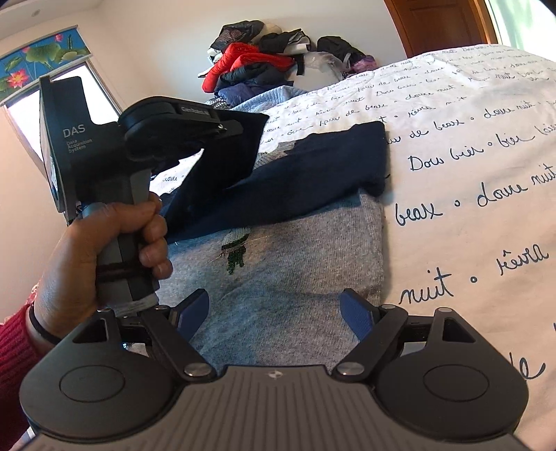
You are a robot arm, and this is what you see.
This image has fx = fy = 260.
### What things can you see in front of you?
I can see a bed with a patterned white sheet, a grey and dark garment laid out on it, a pile of clothes, a hand holding a black device, a wooden door and a colourful floral picture.

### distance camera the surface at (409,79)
395 millimetres

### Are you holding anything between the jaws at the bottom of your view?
No, those black jaws are open and don't appear to be gripping anything.

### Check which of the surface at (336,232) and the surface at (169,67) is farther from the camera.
the surface at (169,67)

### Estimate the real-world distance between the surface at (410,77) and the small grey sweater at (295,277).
479 millimetres

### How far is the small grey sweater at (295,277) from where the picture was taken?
192 millimetres

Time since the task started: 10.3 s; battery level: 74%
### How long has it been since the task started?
It has been 10.3 s since the task started.

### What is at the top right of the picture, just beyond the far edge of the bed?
It is a brown wooden door.

